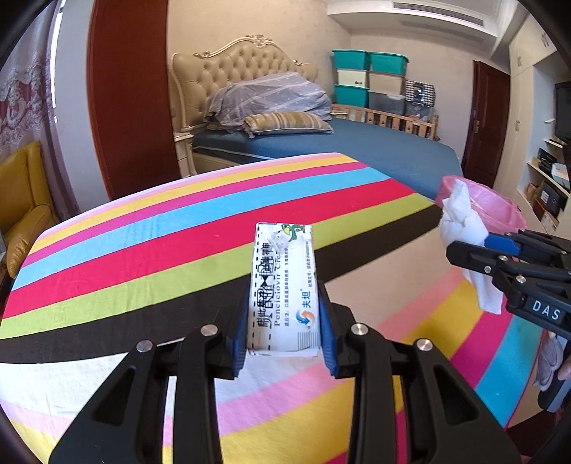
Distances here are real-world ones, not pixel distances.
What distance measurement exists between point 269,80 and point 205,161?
91.7 centimetres

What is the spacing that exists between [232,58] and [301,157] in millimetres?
1919

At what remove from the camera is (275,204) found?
0.32 metres

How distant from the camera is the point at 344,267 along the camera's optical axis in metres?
0.21

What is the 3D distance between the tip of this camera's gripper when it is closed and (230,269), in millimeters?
99

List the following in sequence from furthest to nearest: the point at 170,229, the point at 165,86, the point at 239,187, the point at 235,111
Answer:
the point at 235,111
the point at 165,86
the point at 239,187
the point at 170,229

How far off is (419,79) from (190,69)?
3.58m

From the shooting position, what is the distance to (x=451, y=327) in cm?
14.7

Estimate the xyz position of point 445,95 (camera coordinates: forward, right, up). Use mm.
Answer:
(2397, 2692, 2374)

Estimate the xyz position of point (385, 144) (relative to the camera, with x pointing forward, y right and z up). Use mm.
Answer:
(1225, 641, 589)

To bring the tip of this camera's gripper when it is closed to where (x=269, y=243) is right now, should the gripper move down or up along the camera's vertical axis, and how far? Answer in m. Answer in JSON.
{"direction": "up", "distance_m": 0.030}

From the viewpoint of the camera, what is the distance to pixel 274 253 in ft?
0.38

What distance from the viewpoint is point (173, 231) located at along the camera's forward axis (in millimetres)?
265

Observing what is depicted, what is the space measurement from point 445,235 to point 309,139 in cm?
120.3

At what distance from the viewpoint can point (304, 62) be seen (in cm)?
233.8

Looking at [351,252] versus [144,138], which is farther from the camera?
[144,138]

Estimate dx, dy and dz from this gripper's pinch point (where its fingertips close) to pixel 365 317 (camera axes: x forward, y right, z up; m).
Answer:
(0.036, 0.066, -0.034)

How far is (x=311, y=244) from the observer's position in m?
0.12

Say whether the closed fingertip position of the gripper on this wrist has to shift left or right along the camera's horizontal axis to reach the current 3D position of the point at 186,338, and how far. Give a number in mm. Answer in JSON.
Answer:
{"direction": "left", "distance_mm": 37}

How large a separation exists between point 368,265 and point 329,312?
0.14 metres

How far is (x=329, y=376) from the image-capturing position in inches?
5.09

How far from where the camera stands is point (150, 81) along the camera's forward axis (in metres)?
0.45

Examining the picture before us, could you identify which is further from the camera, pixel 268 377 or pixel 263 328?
pixel 268 377

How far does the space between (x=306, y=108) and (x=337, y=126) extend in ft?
1.24

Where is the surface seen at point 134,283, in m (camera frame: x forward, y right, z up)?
(0.191, -0.162, -0.051)

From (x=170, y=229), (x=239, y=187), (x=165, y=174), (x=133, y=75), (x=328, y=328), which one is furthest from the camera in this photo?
(x=165, y=174)

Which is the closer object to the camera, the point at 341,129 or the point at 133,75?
the point at 133,75
